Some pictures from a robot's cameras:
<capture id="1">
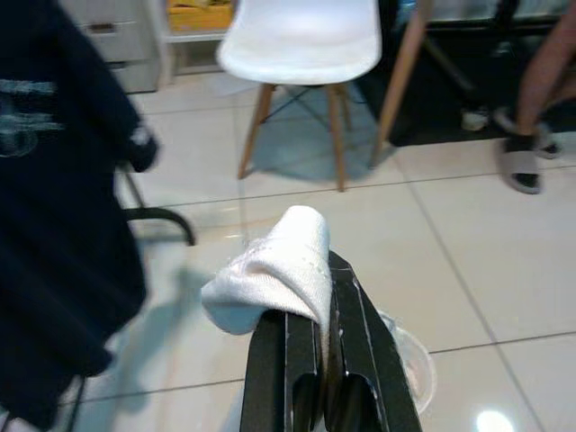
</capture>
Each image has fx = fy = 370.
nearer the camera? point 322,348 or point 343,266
Point 322,348 is closest.

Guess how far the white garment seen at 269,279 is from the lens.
I'd say 7.6 cm.

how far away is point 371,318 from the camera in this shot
7.4 cm from the camera.

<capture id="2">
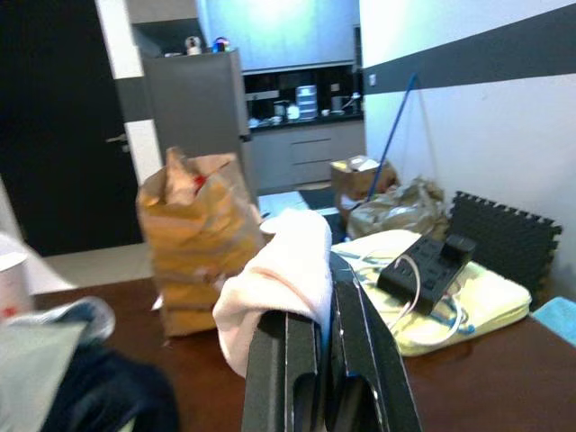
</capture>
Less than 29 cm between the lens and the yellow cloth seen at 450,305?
No.

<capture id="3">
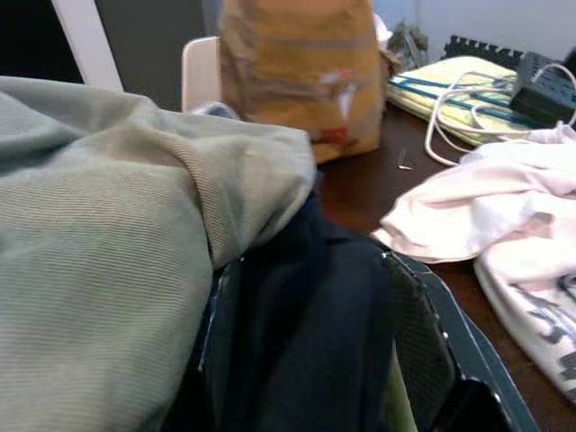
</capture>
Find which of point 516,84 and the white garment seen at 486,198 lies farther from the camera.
Point 516,84.

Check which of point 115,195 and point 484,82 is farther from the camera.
That's point 484,82.

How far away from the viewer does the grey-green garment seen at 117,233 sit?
Approximately 6.0 cm.

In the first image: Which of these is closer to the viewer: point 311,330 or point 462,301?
Closer: point 311,330

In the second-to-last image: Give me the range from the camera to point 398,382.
About 6.6 cm from the camera.

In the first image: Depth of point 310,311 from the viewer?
Somewhere near 7.1 cm.

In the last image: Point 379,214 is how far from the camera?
About 41.0 cm from the camera.

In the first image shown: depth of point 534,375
Its depth is about 80.8 cm.

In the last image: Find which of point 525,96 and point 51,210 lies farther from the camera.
Point 525,96 sits farther back.

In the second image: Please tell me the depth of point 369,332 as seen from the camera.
The camera is 7.1 cm from point 369,332.

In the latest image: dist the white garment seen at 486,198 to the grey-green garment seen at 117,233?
Just about 37.3 cm.

